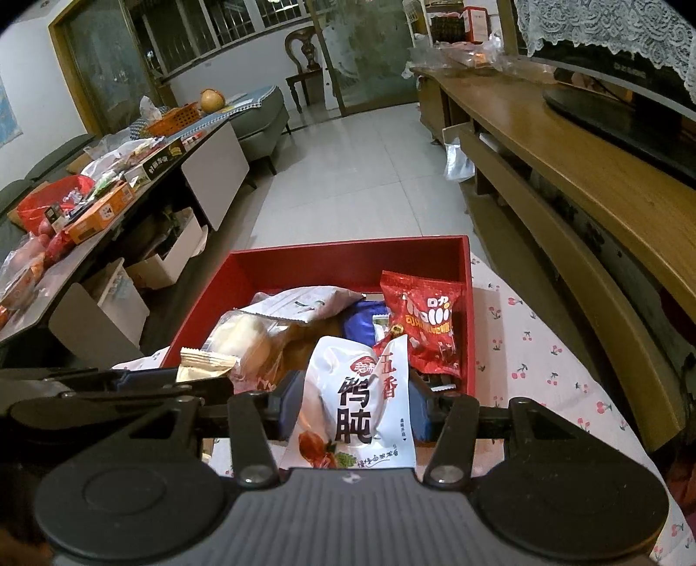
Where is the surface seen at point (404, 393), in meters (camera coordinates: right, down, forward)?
(0.022, 0.038, 0.130)

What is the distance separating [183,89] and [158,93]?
1179mm

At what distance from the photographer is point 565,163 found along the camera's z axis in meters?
0.273

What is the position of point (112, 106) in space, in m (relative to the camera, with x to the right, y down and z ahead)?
(-2.078, -1.716, 1.862)

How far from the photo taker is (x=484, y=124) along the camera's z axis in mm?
422

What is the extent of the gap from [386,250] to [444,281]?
6.9cm

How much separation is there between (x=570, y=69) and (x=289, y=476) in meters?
0.720

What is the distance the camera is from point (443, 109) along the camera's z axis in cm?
92.8

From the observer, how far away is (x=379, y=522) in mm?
44

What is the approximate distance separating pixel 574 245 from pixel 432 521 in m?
0.352

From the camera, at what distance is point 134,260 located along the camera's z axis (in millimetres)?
755

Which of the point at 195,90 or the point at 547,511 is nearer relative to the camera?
the point at 547,511

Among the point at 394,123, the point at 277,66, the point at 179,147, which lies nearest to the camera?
the point at 179,147

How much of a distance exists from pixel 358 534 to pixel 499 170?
55.6cm

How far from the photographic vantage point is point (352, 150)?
4.960ft

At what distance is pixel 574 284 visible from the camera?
0.987 feet

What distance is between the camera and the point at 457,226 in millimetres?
880

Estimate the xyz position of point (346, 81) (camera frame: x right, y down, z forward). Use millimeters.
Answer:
(-38, -1691, 2064)

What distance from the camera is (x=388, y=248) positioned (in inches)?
12.74

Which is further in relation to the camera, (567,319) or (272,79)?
(272,79)

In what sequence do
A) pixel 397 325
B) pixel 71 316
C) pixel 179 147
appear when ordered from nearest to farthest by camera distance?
pixel 397 325 → pixel 71 316 → pixel 179 147

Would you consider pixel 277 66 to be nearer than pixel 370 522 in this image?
No

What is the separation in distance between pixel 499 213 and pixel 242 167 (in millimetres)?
1123
